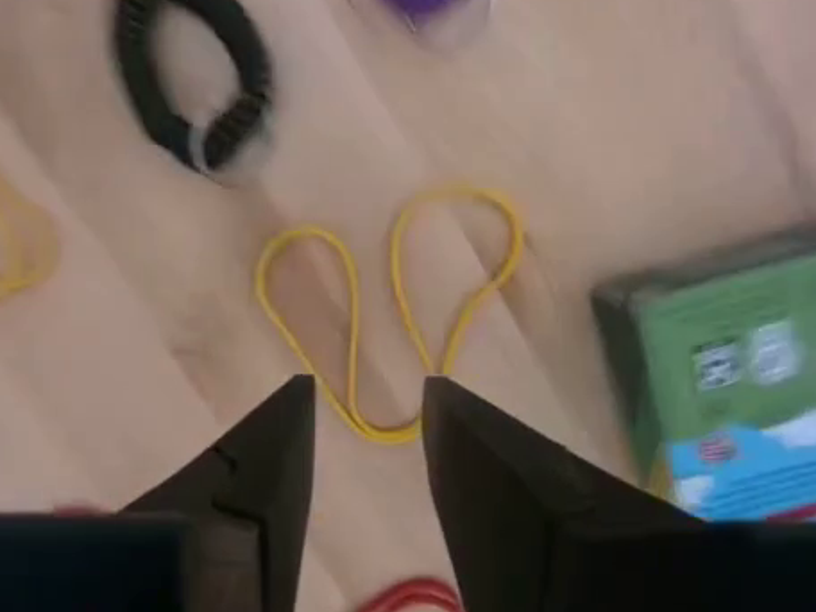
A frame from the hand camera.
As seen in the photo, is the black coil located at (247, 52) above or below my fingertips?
Above
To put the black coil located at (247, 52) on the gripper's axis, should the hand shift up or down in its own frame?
Up
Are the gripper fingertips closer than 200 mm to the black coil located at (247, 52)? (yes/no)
Yes
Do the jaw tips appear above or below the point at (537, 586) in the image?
Above
